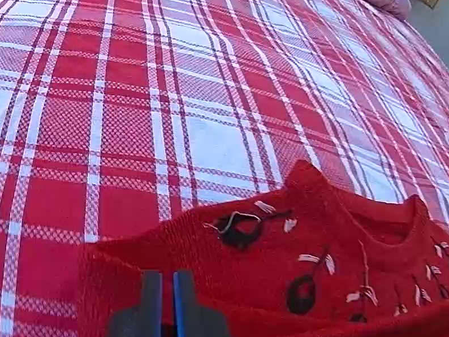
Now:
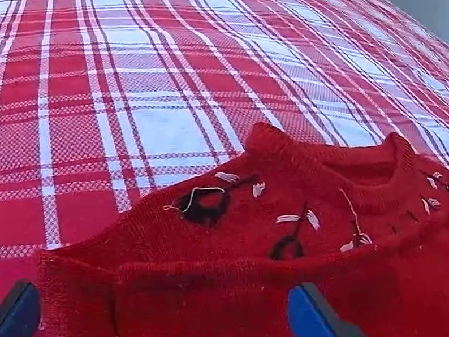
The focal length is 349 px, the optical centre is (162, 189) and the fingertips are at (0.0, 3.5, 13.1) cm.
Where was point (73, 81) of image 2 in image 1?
[131, 70]
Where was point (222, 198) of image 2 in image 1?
[257, 226]
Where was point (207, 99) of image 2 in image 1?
[258, 122]
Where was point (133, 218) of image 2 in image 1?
[174, 228]
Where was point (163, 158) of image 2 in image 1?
[209, 172]
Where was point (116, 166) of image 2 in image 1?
[163, 170]
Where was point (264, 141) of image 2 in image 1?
[305, 180]
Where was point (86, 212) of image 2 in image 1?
[128, 211]
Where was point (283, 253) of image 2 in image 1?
[298, 289]
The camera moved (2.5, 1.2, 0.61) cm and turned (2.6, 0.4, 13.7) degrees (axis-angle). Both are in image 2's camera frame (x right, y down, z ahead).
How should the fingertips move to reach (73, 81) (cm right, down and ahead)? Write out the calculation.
Same point in image 1: (131, 70)
Lens distortion: too large to triangulate
Depth by eye: about 26.5 cm
Right of the camera: about -7.2 cm
Down from the camera: about -8.7 cm
Offset = (right, down, depth) - fingertips = (-7.2, -8.7, 26.5) - (0.0, 3.5, 13.1) = (-7.2, -12.2, 13.4) cm
Is that point where the fingertips would close? no
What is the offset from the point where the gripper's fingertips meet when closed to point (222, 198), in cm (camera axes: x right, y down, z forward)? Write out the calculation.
Same point in image 1: (257, 226)
Lens distortion: small
Without the rotation = (257, 226) rotated by (-2.6, -0.4, -13.7) degrees = (263, 218)
Shift in x = 263 - 222 = 41 px
Pixels from centre = 263 - 162 = 101 px
Depth = (focal length * move right - pixels from centre * move ahead) / shift = (349 * 2.5 - 101 * 0.61) / 41 = (872.5 - 61.61) / 41 = 810.89 / 41 = 19.8 cm
Right of the camera = (x - centre x) * depth / focal length = (222 - 162) * 19.8 / 349 = 3.4 cm
Down from the camera = (y - centre y) * depth / focal length = (198 - 189) * 19.8 / 349 = 0.5 cm
Offset = (right, down, depth) - fingertips = (3.4, 0.5, 19.8) - (0.0, 3.5, 13.1) = (3.4, -3.0, 6.7) cm
Is that point where the fingertips would close? no
